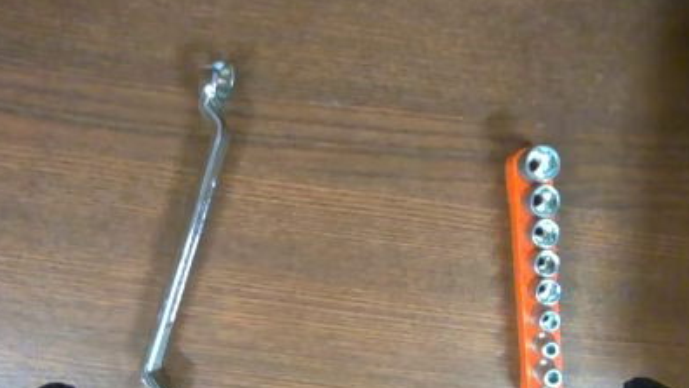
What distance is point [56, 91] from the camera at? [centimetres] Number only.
25.3
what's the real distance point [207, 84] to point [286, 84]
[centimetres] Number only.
3.5
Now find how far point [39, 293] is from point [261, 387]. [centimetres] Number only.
10.7
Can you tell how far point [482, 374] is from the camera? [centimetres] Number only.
26.1
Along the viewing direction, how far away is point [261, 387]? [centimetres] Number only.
25.5
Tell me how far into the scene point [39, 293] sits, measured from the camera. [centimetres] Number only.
25.0
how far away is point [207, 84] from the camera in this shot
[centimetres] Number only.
25.0
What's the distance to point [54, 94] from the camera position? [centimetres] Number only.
25.3
